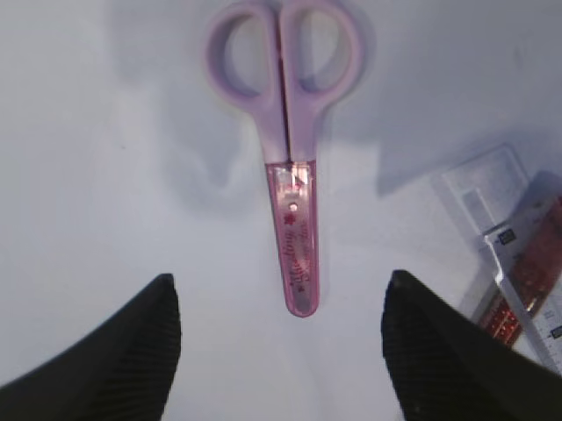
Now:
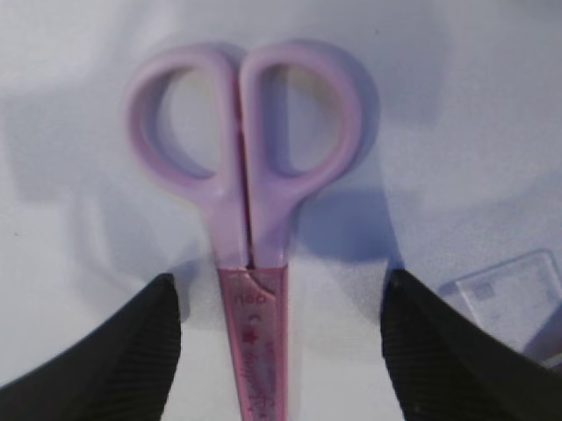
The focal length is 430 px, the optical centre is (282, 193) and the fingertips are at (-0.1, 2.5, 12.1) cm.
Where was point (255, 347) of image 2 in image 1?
[293, 228]
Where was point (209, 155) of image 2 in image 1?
[258, 81]
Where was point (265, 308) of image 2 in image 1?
[301, 195]
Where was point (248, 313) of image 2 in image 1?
[288, 200]
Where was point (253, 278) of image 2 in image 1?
[291, 171]
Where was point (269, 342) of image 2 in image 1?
[304, 223]
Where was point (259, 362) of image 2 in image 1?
[297, 241]
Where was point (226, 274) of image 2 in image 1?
[272, 167]
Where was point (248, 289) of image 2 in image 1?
[288, 180]
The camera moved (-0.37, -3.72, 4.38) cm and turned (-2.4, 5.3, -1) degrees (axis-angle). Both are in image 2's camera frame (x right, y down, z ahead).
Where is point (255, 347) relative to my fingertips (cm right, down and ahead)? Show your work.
Same point in image 1: (293, 228)
Lens distortion: small
Without the rotation = (293, 228) rotated by (2.4, -5.3, 1) degrees = (253, 210)
Shift in y = 210 − 347 = -137 px
Pixels from centre = 210 − 193 = 17 px
Depth = (focal length × move down − pixels from centre × move ahead) / shift = (430 × (-3.72) − 17 × 4.38) / (-137) = (-1599.6 − 74.46) / (-137) = -1674.06 / (-137) = 12.2 cm
Right of the camera = (x − centre x) × depth / focal length = (255 − 282) × 12.2 / 430 = -0.8 cm
Down from the camera = (y − centre y) × depth / focal length = (347 − 193) × 12.2 / 430 = 4.4 cm
Offset = (right, down, depth) − fingertips = (-0.8, 4.4, 12.2) − (-0.1, 2.5, 12.1) = (-0.7, 1.9, 0.1) cm
Between the fingers? maybe
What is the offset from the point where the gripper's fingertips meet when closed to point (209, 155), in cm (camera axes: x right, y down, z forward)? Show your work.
Same point in image 1: (258, 81)
Lens distortion: small
Without the rotation = (258, 81) rotated by (2.4, -5.3, 1) degrees = (219, 60)
Shift in y = 60 − 155 = -95 px
Pixels from centre = 60 − 193 = -133 px
Depth = (focal length × move down − pixels from centre × move ahead) / shift = (430 × (-3.72) − (-133) × 4.38) / (-95) = (-1599.6 − (-582.54)) / (-95) = -1017.06 / (-95) = 10.7 cm
Right of the camera = (x − centre x) × depth / focal length = (209 − 282) × 10.7 / 430 = -1.8 cm
Down from the camera = (y − centre y) × depth / focal length = (155 − 193) × 10.7 / 430 = -0.9 cm
Offset = (right, down, depth) − fingertips = (-1.8, -0.9, 10.7) − (-0.1, 2.5, 12.1) = (-1.7, -3.4, -1.4) cm
Between the fingers? no
